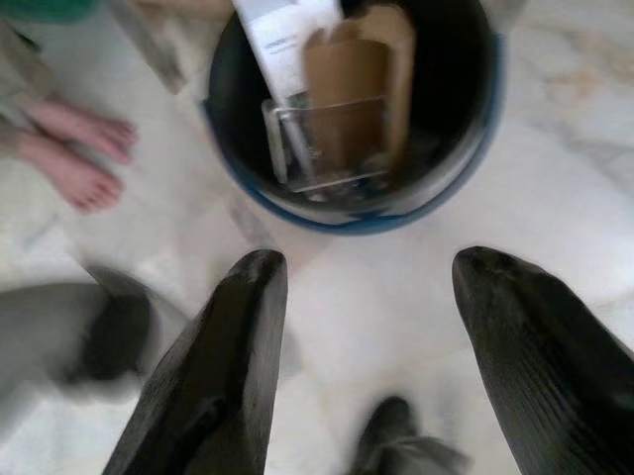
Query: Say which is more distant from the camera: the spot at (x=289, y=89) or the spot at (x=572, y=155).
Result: The spot at (x=572, y=155)
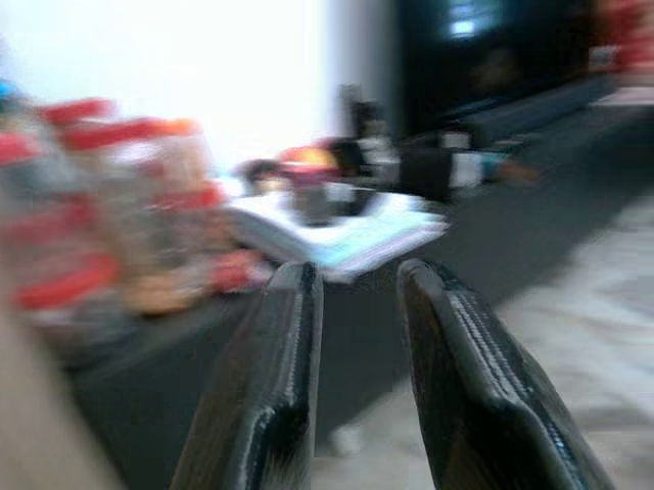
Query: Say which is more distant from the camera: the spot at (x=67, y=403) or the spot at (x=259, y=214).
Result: The spot at (x=259, y=214)
